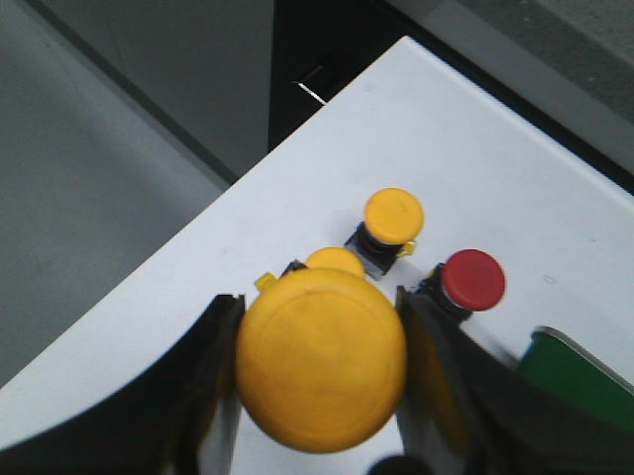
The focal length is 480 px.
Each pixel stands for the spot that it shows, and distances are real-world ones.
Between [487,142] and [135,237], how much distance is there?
936mm

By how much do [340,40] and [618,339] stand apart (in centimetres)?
39.5

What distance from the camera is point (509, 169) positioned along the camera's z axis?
413mm

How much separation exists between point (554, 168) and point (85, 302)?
995 mm

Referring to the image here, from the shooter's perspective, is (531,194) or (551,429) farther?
(531,194)

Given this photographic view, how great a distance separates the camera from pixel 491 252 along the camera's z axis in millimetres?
378

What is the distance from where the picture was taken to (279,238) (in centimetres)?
36.5

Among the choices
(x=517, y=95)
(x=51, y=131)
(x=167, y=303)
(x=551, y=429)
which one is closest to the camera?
(x=551, y=429)

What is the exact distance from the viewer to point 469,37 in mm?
430

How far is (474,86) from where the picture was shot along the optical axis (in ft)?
1.467

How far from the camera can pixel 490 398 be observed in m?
0.075

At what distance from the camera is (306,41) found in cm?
59.1

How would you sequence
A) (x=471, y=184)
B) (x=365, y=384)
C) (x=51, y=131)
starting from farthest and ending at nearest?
(x=51, y=131) → (x=471, y=184) → (x=365, y=384)

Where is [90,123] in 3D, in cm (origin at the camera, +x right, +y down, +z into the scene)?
(-58.8, -23.9, 126.7)

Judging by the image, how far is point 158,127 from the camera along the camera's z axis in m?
1.275

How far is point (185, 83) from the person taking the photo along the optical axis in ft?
3.153

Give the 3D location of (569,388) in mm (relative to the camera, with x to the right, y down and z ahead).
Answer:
(139, 96, 271)

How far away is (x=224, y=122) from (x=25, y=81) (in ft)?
2.330

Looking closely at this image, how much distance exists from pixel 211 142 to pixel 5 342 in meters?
0.602

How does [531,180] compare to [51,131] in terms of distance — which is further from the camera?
[51,131]

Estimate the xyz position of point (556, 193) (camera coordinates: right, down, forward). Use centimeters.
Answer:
(19.8, -1.8, 40.8)

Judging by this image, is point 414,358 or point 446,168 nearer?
point 414,358

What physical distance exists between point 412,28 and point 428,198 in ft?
0.592
